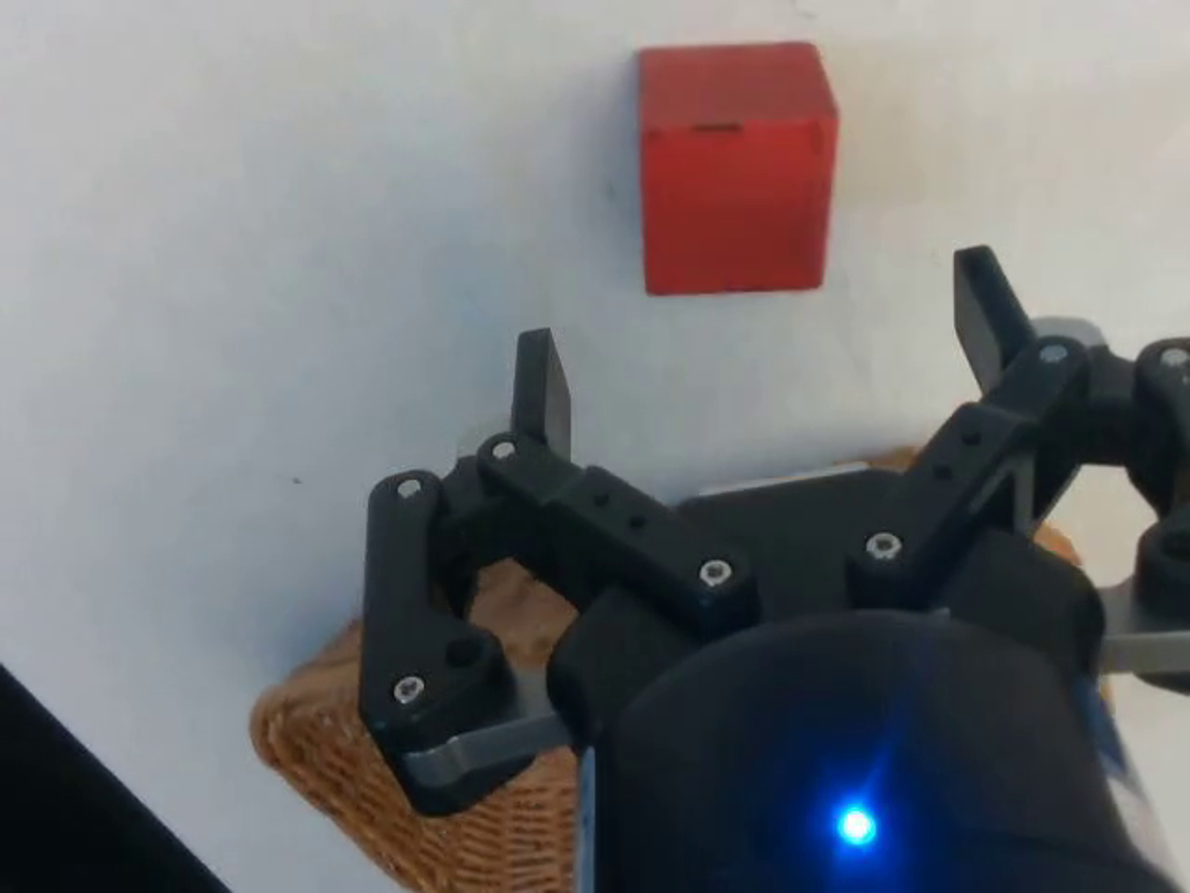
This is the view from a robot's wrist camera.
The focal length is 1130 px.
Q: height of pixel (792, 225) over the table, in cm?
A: 5.3
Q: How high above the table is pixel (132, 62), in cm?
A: 0.0
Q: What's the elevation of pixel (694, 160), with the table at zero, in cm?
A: 5.3
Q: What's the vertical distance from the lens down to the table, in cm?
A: 31.3
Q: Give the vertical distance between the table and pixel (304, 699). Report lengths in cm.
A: 6.9
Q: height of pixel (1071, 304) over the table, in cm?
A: 0.0
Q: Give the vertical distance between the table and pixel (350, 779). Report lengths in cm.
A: 5.5
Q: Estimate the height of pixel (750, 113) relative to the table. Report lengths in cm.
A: 4.8
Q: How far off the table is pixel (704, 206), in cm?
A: 5.3
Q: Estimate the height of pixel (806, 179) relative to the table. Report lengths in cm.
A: 5.3
